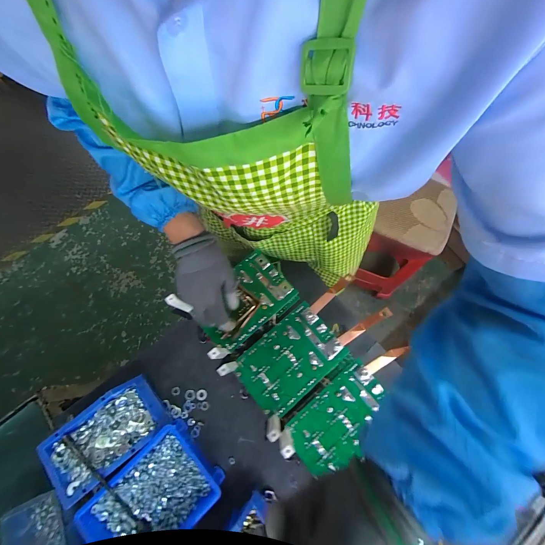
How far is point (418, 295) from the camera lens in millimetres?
1296

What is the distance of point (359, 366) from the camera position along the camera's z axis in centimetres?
41.9

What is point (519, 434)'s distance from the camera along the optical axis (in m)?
0.168

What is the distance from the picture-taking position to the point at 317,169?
19.2 centimetres

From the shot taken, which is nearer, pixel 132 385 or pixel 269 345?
pixel 269 345

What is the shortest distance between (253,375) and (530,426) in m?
0.323

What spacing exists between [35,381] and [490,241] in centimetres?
162.8

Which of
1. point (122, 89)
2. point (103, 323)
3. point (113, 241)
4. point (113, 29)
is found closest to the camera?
point (113, 29)

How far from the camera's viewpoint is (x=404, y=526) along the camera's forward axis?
0.574ft

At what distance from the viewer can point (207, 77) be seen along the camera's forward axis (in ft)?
0.527

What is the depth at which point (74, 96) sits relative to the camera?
0.197m

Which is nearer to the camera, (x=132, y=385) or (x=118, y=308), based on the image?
(x=132, y=385)

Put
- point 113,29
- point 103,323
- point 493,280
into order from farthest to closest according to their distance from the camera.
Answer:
point 103,323 → point 493,280 → point 113,29

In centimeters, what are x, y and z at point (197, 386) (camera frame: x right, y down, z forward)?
(-15.6, 23.6, 53.4)

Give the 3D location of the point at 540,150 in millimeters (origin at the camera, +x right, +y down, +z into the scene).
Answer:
(129, -59, 123)

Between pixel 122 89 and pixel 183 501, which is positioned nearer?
pixel 122 89

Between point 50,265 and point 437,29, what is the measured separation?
5.848 ft

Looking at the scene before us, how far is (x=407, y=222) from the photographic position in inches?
34.90

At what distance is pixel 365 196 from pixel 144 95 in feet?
0.590

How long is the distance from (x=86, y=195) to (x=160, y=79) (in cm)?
167.1

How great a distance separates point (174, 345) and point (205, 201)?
40.6 centimetres

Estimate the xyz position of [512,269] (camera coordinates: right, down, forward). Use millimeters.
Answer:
(163, -2, 174)

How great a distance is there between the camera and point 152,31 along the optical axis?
0.144 meters
